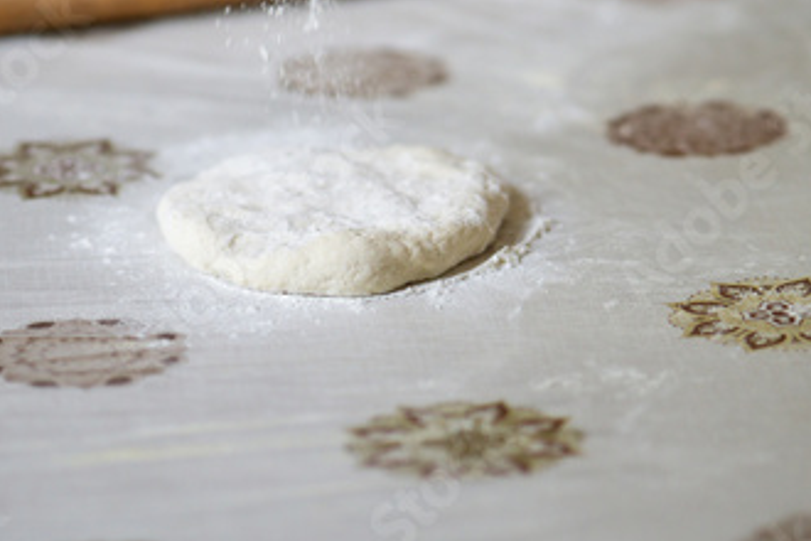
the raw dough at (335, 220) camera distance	45 in
